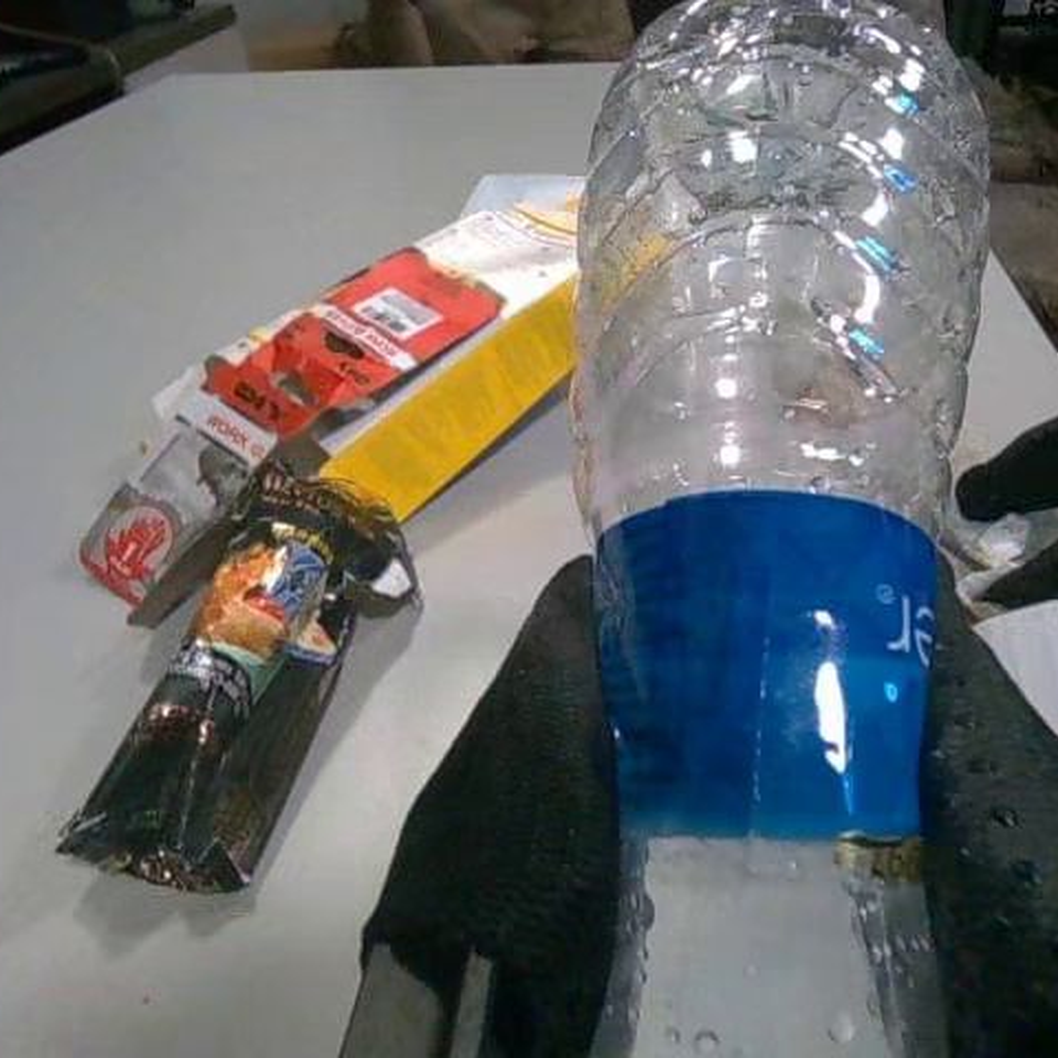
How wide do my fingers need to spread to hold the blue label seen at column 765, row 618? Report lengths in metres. 0.024
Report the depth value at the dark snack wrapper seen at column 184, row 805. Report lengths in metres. 0.194
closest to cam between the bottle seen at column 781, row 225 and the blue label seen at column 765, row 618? blue label
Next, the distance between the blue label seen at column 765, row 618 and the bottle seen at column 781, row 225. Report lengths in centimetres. 4.3
